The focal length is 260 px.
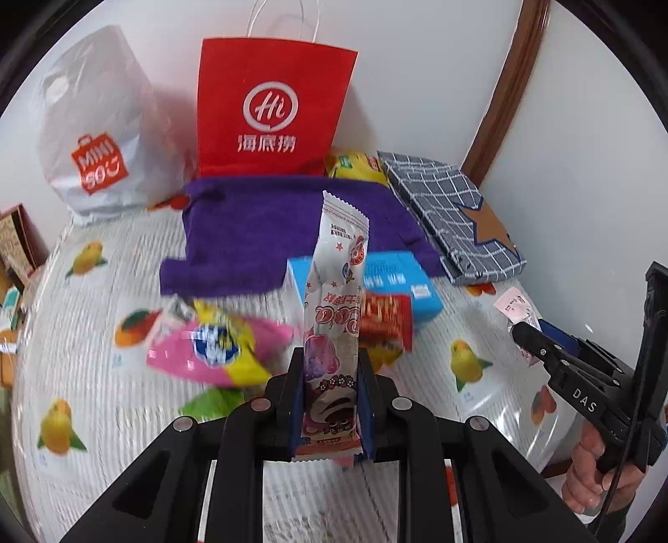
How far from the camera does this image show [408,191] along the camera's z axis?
41.8 cm

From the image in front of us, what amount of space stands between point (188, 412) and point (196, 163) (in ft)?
1.373

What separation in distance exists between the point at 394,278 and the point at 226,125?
0.333m

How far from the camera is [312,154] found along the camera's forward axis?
1.301 feet

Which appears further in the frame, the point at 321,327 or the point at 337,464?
the point at 337,464

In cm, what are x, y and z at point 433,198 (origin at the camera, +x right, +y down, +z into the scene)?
(22.0, -19.3, 48.6)

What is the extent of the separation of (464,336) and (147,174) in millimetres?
518

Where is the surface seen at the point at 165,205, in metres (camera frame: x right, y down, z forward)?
(-0.272, -0.141, 0.346)

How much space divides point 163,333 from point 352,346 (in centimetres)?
19.5

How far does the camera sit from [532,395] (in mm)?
270

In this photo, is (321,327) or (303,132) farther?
(303,132)

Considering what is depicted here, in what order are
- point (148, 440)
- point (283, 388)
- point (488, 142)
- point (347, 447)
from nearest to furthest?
point (283, 388), point (347, 447), point (148, 440), point (488, 142)

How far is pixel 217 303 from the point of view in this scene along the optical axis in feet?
0.869

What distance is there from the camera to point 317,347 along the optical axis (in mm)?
97

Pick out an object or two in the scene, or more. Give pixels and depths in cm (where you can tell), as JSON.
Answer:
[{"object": "bench", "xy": [105, 418]}, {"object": "red paper bag", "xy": [272, 108], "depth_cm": 31.1}, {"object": "purple towel", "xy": [292, 225], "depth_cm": 36.8}, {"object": "tall white snack packet", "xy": [336, 318], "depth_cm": 9.9}, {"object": "white plastic shopping bag", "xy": [96, 146]}]

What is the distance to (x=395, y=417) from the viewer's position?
69 millimetres

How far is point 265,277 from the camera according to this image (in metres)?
0.271

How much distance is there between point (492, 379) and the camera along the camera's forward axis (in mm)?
276
